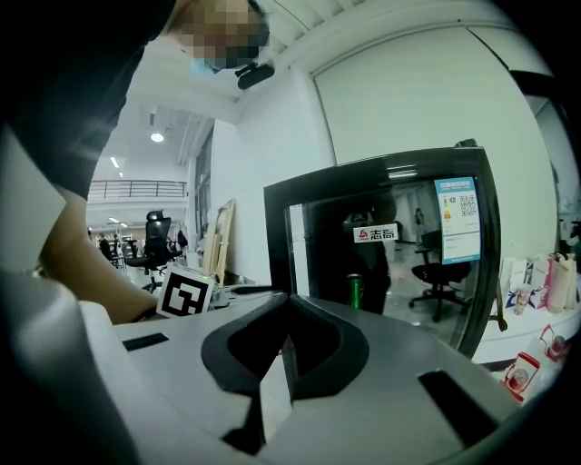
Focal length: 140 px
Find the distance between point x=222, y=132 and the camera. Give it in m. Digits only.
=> 1.99
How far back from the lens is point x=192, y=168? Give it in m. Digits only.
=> 4.63
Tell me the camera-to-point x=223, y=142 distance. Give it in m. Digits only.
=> 1.95
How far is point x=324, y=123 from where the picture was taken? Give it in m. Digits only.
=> 0.94
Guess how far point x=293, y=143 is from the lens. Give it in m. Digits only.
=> 1.00
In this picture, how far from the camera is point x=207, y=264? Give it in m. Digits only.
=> 1.77
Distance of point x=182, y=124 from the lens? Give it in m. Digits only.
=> 3.19
